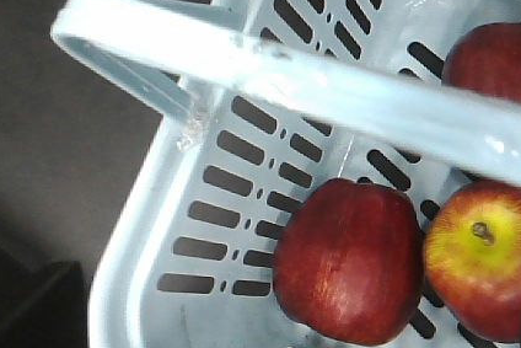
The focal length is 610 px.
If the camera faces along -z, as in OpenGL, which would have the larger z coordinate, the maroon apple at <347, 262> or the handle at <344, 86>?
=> The handle.
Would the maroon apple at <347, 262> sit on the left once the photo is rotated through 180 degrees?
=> Yes.
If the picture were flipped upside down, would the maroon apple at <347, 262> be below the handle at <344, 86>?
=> No.
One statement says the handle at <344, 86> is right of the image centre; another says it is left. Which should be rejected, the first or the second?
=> The second.
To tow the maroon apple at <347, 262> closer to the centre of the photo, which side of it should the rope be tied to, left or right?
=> Left.
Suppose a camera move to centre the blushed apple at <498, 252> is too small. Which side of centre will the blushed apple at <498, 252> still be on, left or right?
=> Right.
